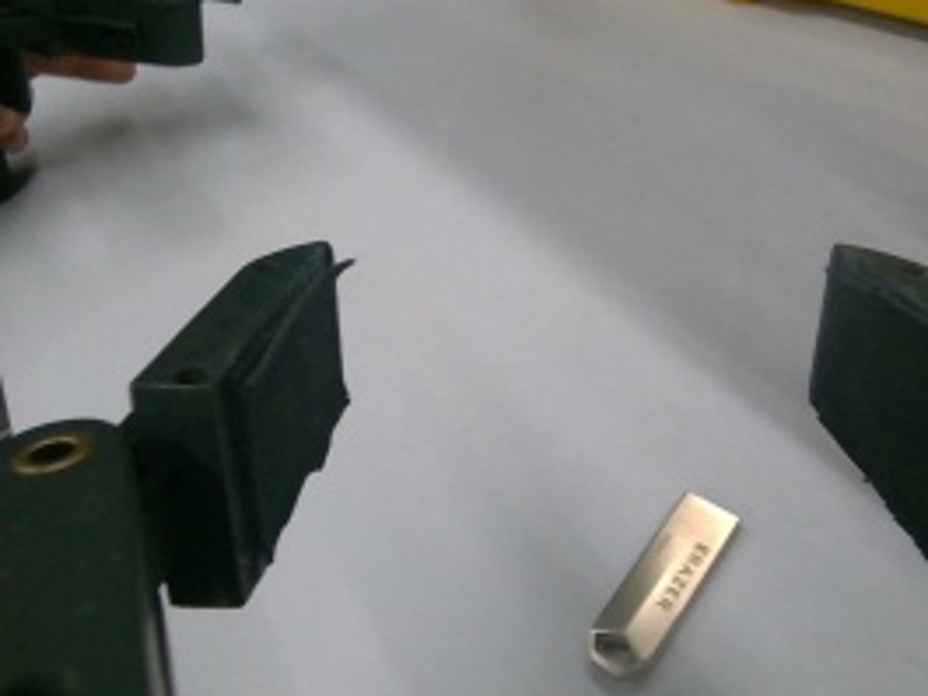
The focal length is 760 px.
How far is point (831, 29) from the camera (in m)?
0.276
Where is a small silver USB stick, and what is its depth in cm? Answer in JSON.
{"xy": [667, 582], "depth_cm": 14.6}
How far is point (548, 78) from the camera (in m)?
0.296
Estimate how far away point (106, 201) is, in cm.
30.2
